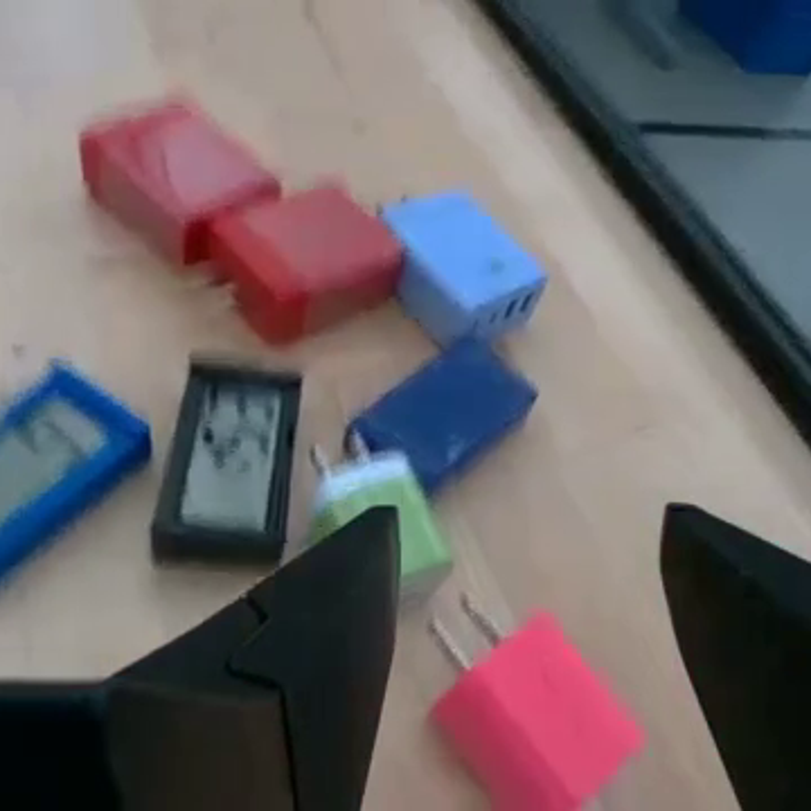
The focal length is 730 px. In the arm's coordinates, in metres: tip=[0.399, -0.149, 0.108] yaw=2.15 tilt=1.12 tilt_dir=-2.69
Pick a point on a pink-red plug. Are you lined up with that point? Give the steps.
Pink-red plug: at (537, 710)
Going straight down, the gripper lands at: (394, 755)
Offset right in the picture ~ 0.026 m
Offset up in the picture ~ 0.002 m
Picture right, in the arm's axes = (cos(yaw), sin(yaw)) = (cos(2.15), sin(2.15)) = (-0.547, 0.837)
Picture up, in the arm's axes = (-sin(yaw), cos(yaw)) = (-0.837, -0.547)
Move = offset right * picture right + offset up * picture up = 0.026 * (-0.547, 0.837) + 0.002 * (-0.837, -0.547) = (-0.016, 0.021) m
Goal = tip + move = (0.399, -0.149) + (-0.016, 0.021) = (0.383, -0.128) m
Length of the move = sqrt((-0.016)**2 + 0.021**2) = 0.026 m
Lined up (within 0.02 m)? 0.026 >= 0.02, so no
